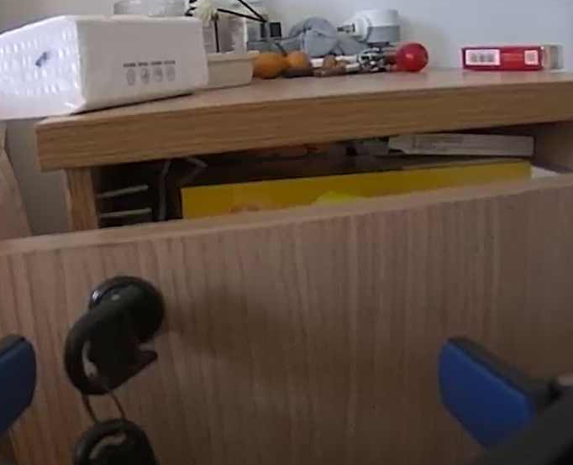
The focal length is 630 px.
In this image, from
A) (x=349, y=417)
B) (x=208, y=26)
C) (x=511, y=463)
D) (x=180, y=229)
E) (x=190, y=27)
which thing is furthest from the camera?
(x=208, y=26)

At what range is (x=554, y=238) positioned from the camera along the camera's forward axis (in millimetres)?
209

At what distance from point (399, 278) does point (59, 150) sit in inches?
7.42

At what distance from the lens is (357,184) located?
414 mm

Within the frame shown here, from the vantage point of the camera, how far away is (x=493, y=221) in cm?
20.2

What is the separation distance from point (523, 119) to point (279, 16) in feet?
1.523

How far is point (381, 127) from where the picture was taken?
33.2 centimetres

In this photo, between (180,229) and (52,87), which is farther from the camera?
(52,87)

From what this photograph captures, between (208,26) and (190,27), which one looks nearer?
(190,27)

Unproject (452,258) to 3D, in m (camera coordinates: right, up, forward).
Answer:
(0.055, -0.009, 0.202)

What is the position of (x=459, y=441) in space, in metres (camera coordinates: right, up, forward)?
(0.067, -0.080, 0.223)

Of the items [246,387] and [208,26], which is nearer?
[246,387]

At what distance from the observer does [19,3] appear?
0.662 m

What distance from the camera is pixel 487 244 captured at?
204 millimetres

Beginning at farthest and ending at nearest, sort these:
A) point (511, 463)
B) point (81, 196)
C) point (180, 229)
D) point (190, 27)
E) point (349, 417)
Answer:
point (190, 27), point (81, 196), point (349, 417), point (180, 229), point (511, 463)

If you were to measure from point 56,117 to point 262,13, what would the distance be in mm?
414

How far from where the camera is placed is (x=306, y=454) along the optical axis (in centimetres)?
21.1

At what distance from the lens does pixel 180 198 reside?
0.385 meters

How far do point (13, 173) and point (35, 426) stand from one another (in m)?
0.509

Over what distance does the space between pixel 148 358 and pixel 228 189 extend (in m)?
0.224

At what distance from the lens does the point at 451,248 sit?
0.659ft

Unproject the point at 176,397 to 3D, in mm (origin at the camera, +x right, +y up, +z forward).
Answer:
(-35, -54, 196)

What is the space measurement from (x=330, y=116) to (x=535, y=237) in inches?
5.81
